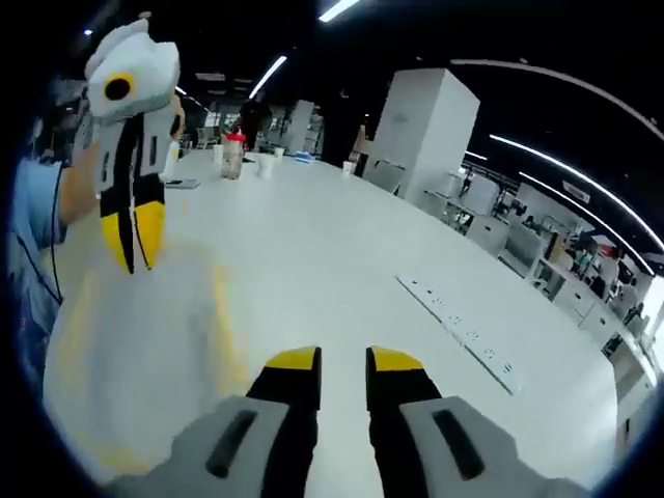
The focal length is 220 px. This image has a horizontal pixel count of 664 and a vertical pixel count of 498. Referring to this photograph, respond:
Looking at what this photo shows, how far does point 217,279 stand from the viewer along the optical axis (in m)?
0.27

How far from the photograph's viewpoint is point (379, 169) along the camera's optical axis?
1.90 m

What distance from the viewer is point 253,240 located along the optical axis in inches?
15.22

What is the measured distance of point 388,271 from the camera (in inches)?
16.59

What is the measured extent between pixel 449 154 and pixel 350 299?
11.215 feet

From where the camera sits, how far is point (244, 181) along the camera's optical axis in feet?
2.42

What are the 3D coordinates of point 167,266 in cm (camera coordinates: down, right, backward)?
(2.0, -26.6, -24.9)

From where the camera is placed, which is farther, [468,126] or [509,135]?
[509,135]

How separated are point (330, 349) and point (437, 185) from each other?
9.554ft

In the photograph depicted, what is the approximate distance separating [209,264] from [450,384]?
0.38 m

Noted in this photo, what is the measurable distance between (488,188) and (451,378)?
2.45m

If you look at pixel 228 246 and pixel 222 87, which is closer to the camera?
pixel 228 246

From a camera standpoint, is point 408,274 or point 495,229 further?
point 495,229

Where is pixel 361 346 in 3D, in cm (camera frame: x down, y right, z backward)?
(11.1, 2.0, -24.4)

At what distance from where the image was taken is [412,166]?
2.75 meters

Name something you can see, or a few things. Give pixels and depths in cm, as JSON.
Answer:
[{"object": "power strip", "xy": [457, 327], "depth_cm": 31.4}]

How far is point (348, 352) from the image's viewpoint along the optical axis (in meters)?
0.23

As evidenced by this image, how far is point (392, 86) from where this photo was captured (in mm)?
2884
